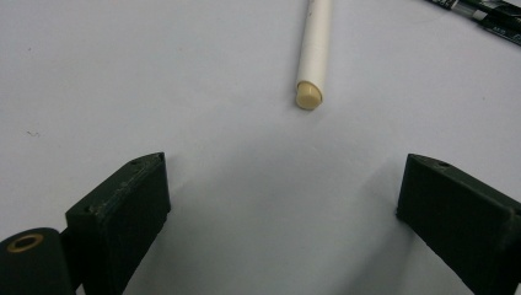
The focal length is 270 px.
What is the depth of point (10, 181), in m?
0.11
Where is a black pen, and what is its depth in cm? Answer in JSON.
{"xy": [497, 15], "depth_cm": 14.0}
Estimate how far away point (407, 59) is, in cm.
13.6
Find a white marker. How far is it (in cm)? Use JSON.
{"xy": [313, 52], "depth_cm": 12.7}
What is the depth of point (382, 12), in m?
0.15
